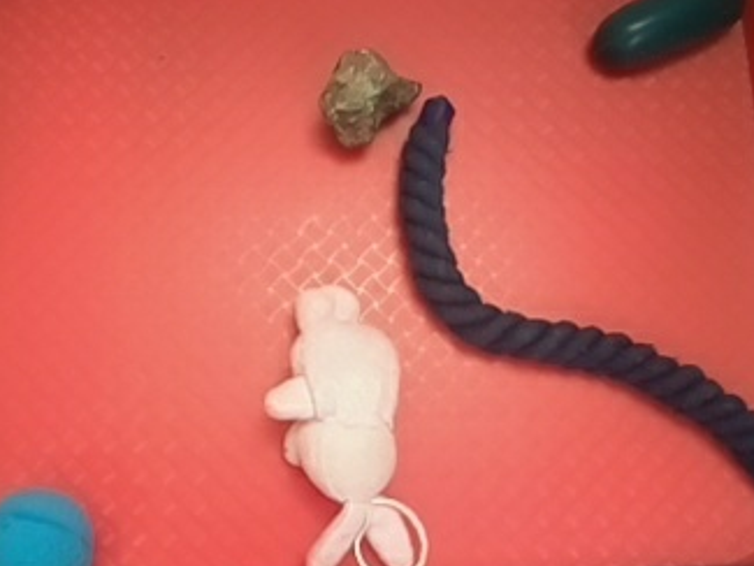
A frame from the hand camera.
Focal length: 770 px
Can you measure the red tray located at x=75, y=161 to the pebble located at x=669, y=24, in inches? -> 9.6 inches
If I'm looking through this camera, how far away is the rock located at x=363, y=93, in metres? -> 0.279 metres
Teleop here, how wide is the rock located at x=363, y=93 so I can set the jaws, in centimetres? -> 3.1 centimetres
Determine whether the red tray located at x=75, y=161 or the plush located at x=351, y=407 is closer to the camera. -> the plush
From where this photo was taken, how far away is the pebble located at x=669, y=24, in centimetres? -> 29.4 centimetres
